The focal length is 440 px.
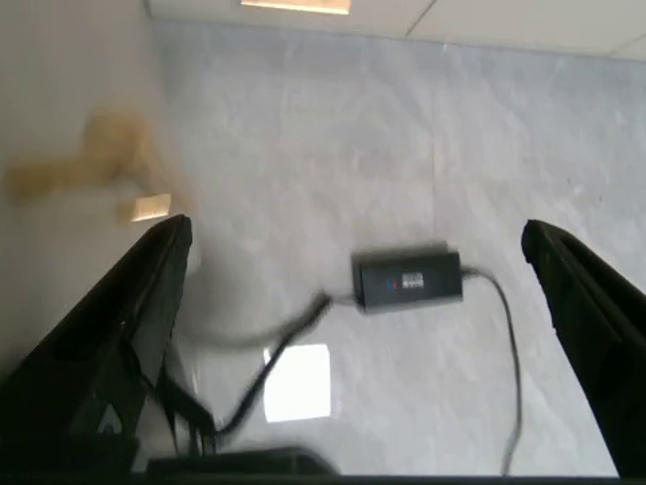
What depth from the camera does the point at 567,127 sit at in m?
0.970

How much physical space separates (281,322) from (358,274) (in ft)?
0.568

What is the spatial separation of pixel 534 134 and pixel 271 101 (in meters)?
0.574

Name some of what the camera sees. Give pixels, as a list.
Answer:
- cable [408,280]

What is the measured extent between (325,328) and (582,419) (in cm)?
70.4

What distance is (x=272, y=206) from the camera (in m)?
0.811

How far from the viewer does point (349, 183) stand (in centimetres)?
84.1

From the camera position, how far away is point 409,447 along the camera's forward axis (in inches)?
37.52

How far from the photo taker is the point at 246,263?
0.813 meters

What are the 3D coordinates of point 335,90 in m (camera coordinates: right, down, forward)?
(0.024, -0.285, 0.824)

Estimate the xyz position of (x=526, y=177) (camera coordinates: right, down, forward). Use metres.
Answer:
(0.447, -0.143, 0.956)

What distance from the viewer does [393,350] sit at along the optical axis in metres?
0.907

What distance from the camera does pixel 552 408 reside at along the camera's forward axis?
1.029 m

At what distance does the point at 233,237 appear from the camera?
0.803m

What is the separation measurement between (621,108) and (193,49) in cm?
95.4
